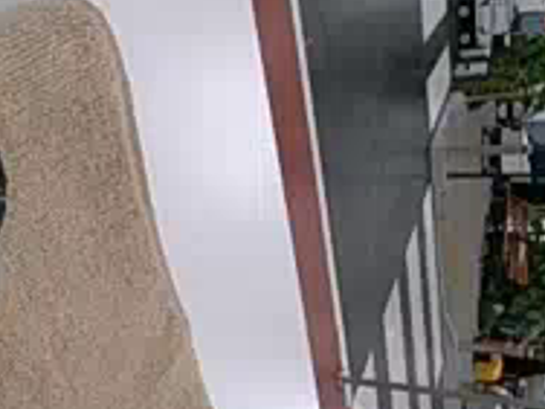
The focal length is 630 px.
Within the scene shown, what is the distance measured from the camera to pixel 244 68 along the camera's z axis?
421 millimetres

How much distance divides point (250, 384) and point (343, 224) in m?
2.897

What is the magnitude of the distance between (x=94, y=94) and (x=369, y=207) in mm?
3644

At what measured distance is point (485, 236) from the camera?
7.416 metres

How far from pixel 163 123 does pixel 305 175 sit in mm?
2391

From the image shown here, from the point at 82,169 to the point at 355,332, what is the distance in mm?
3445

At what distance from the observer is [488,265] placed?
24.863 feet

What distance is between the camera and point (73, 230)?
0.246 meters

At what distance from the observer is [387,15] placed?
4.394 meters

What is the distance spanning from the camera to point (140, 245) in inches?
11.14

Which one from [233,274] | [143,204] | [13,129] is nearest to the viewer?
[13,129]

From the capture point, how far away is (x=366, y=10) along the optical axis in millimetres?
3881

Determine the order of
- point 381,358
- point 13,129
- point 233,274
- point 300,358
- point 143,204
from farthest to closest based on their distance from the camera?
point 381,358 > point 300,358 > point 233,274 > point 143,204 > point 13,129

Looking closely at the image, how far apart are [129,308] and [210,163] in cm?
12.3

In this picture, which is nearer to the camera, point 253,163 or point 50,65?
point 50,65

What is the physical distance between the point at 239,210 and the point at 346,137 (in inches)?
119.10

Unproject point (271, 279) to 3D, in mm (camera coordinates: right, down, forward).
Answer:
(-2, 56, 470)

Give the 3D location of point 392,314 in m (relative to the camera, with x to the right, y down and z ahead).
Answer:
(0.827, 0.769, 4.494)

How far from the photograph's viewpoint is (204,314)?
0.379 meters

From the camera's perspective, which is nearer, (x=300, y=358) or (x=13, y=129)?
(x=13, y=129)

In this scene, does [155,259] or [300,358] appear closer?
[155,259]

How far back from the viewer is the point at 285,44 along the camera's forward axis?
8.136ft

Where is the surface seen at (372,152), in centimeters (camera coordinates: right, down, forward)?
(60.8, -32.4, 396.3)
